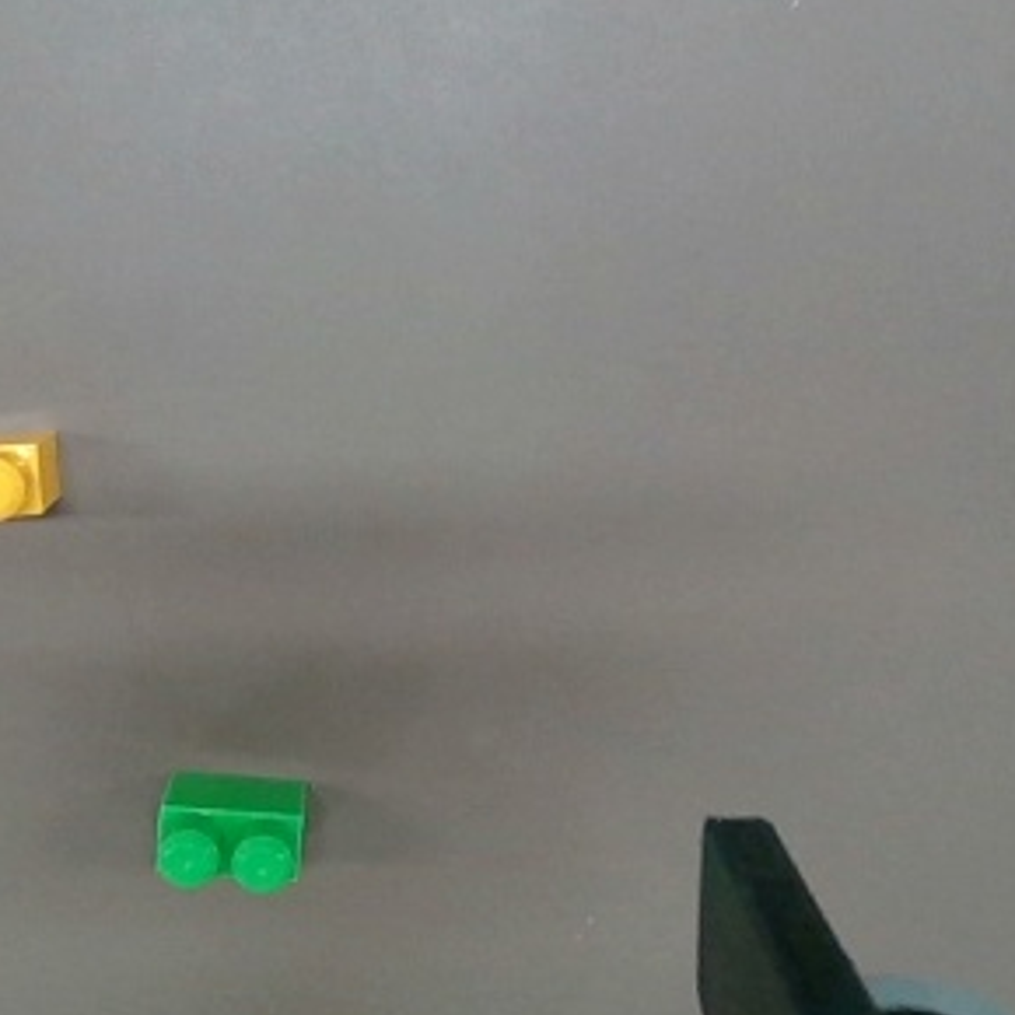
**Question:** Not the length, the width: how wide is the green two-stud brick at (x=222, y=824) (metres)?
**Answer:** 0.042 m

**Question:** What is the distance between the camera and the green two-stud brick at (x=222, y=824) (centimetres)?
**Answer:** 58.9 cm

